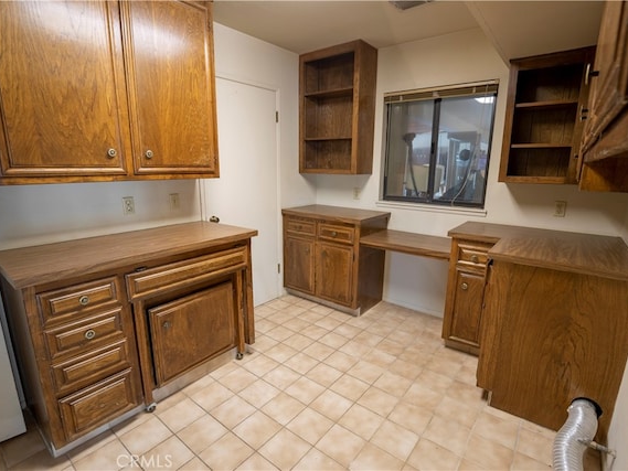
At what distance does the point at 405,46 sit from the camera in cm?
286

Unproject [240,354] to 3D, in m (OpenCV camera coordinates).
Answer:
(-0.53, 0.85, 2.33)

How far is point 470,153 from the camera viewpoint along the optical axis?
275 centimetres

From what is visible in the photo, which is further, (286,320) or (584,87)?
(286,320)

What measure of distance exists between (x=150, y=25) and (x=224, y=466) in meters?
2.29

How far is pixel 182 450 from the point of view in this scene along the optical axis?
62.8 inches

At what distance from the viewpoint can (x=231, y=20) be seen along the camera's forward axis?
2.44 metres

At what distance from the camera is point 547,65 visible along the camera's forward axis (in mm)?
2082

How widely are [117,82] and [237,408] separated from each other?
6.21ft

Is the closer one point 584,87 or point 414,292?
point 584,87

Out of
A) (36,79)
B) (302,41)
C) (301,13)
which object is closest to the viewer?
(36,79)

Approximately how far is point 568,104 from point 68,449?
3.38 meters

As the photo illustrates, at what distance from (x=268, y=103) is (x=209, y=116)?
102cm

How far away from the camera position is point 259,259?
3209 mm

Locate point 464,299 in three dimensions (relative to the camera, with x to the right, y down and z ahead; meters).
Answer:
(1.07, 0.46, 2.37)

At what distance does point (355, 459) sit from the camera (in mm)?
1566

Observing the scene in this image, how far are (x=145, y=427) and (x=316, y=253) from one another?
188 cm

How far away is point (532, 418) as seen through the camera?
181cm

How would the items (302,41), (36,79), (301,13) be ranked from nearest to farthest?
(36,79) < (301,13) < (302,41)

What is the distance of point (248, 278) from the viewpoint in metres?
2.27

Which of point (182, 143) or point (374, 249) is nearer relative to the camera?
point (182, 143)

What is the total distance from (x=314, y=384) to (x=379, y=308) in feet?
4.31

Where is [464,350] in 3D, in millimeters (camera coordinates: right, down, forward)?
(1119, 858, 2477)
